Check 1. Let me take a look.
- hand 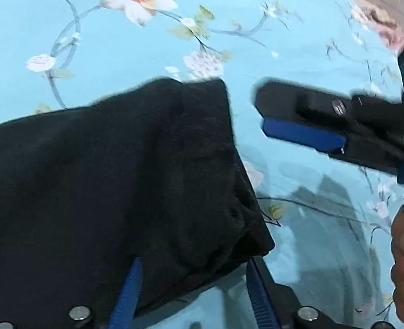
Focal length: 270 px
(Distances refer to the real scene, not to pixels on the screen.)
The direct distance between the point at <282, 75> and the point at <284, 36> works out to 106 mm.
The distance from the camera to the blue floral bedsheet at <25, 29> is 248 mm.
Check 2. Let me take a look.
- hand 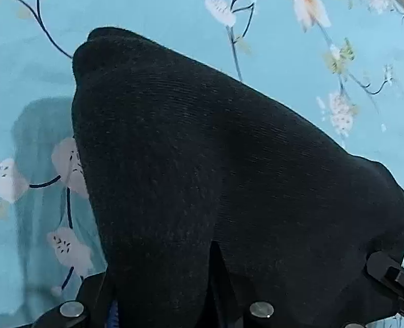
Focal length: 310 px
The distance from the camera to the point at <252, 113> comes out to 128 mm.
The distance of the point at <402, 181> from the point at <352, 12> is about 267 mm.
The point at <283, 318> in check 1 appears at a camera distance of 69 mm.
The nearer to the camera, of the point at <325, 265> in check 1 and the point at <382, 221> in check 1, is the point at <325, 265> in check 1.
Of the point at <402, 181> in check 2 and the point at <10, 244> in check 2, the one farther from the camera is the point at <402, 181> in check 2.
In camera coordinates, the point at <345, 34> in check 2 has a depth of 380 mm.
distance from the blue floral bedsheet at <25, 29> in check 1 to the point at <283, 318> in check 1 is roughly 368 mm
